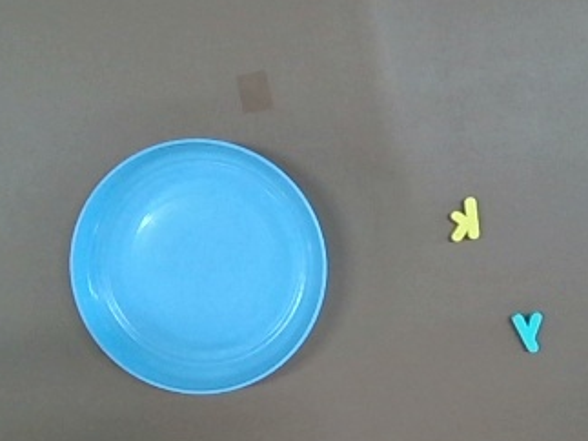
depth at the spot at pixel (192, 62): 57 centimetres
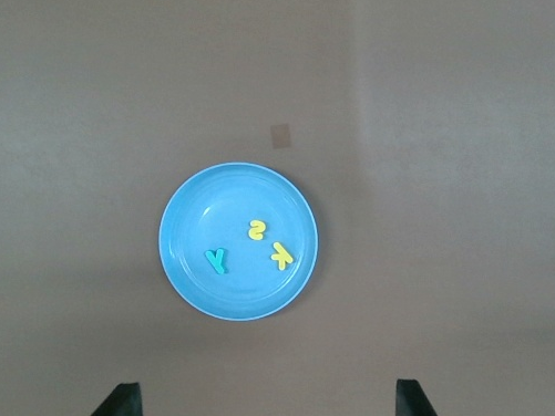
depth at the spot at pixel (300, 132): 55 centimetres
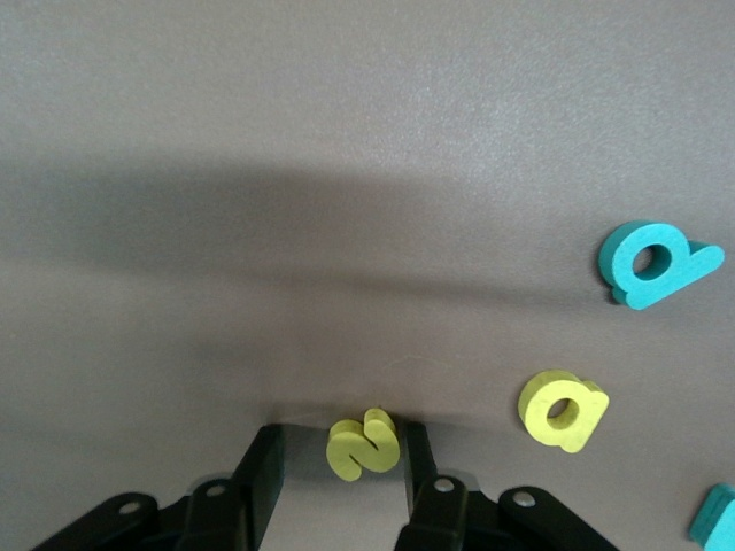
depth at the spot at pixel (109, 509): 11 centimetres
